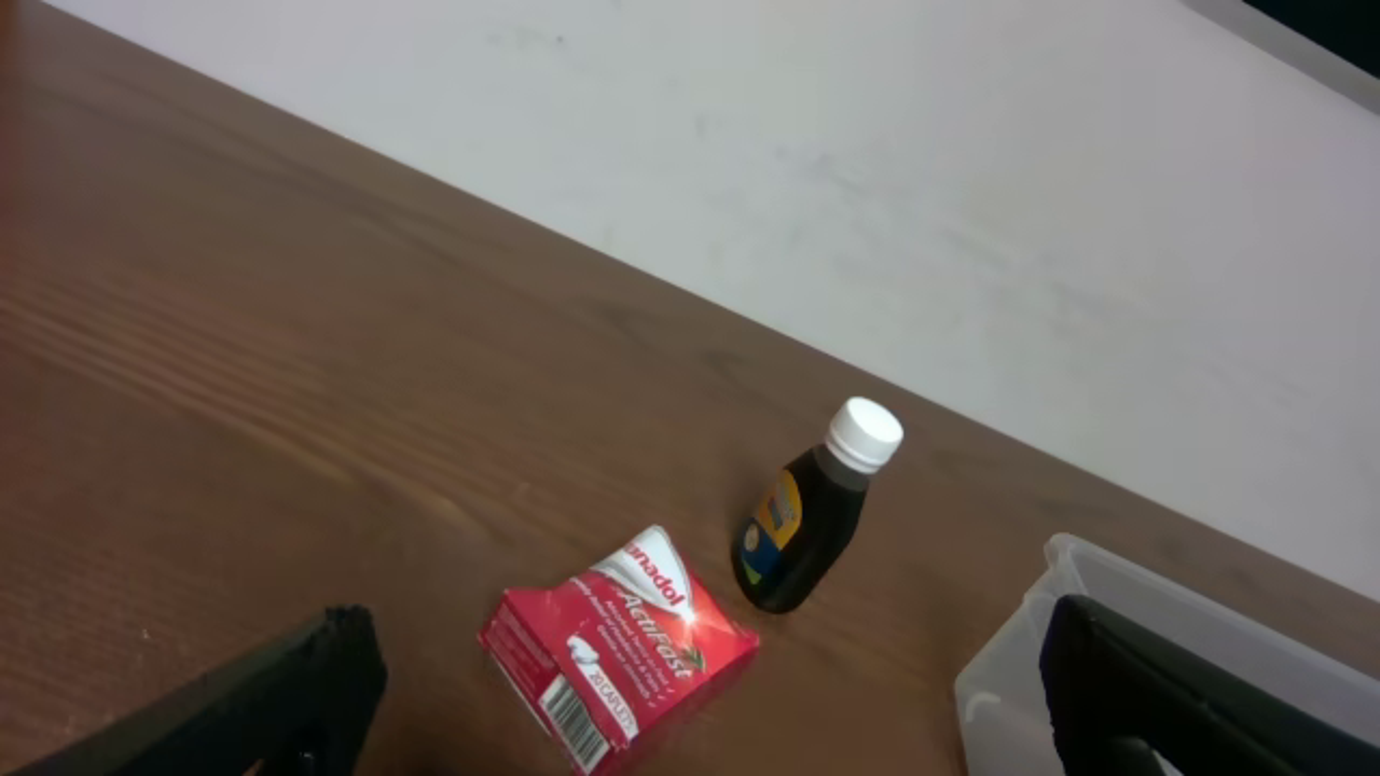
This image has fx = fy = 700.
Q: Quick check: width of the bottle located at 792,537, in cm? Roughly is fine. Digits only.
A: 4
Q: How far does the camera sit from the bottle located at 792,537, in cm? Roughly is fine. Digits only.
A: 33
